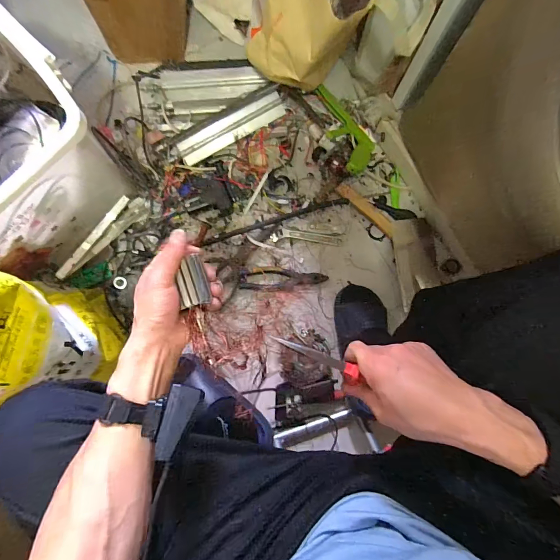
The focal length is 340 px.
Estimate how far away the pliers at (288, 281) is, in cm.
74.5
